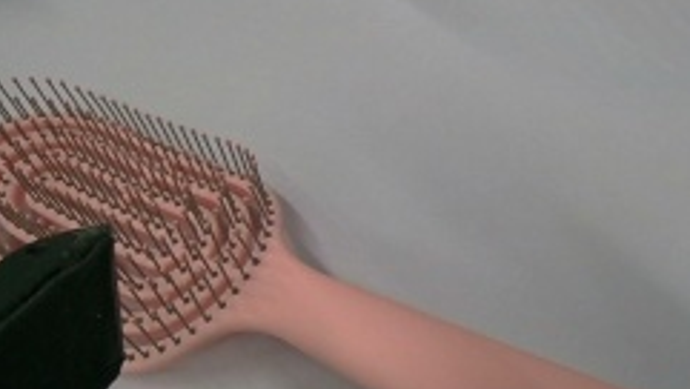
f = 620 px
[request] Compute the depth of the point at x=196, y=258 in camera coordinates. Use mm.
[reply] Approximately 174 mm.
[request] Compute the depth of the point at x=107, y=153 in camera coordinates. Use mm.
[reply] Approximately 205 mm.
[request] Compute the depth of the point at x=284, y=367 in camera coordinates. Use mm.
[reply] Approximately 168 mm.
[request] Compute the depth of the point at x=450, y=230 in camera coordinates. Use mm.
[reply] Approximately 185 mm.
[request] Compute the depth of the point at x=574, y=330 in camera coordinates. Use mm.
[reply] Approximately 161 mm.
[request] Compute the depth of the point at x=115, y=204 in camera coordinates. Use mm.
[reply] Approximately 192 mm.
